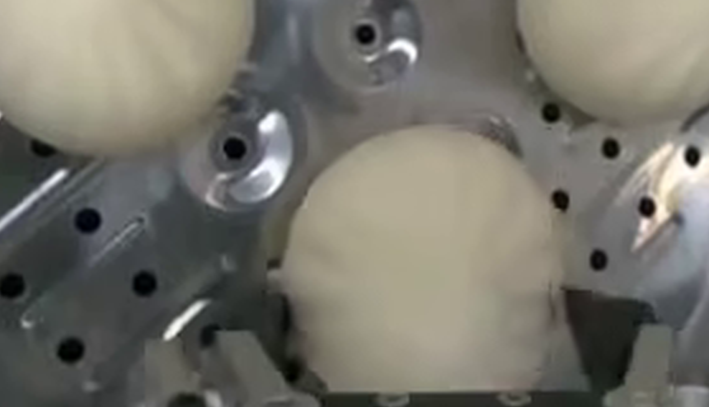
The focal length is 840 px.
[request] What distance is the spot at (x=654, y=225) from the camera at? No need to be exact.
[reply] 10in
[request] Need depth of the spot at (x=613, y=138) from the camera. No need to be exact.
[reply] 10in
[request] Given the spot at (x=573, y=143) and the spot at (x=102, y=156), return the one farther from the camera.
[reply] the spot at (x=573, y=143)
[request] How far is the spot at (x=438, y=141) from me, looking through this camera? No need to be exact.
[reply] 10in
